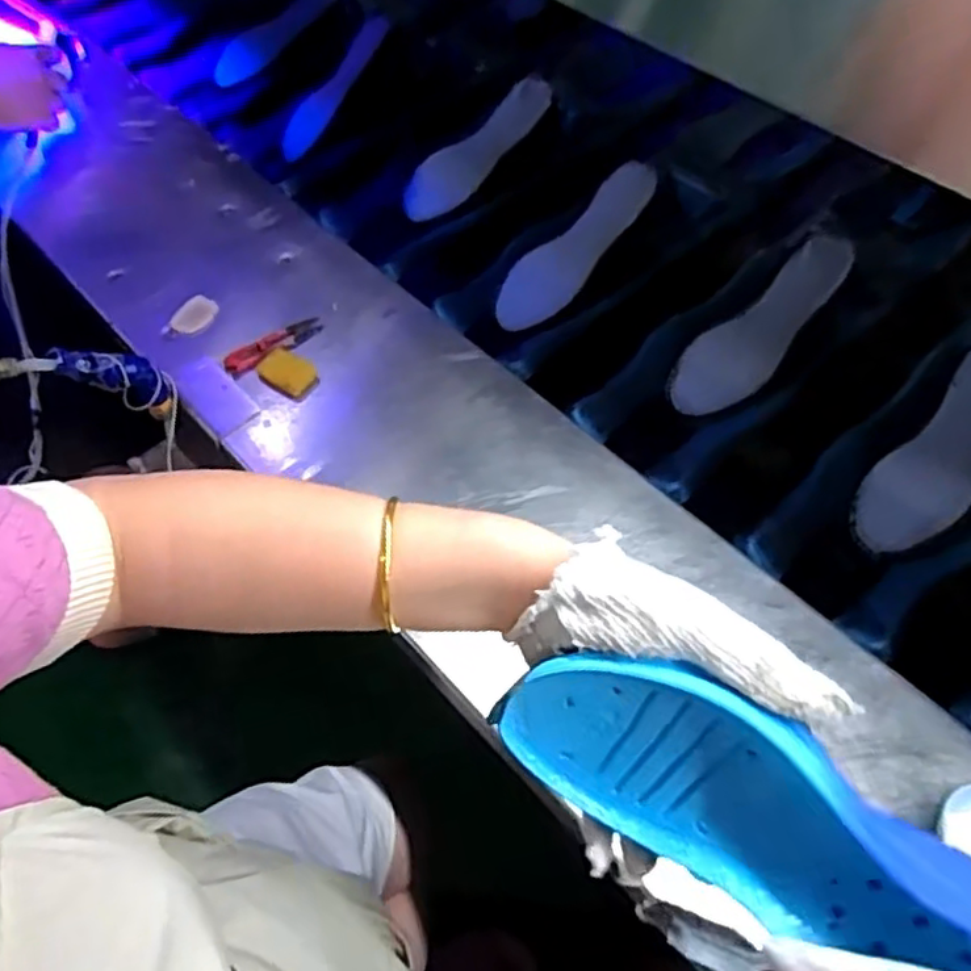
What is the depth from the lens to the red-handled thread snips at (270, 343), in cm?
76.5
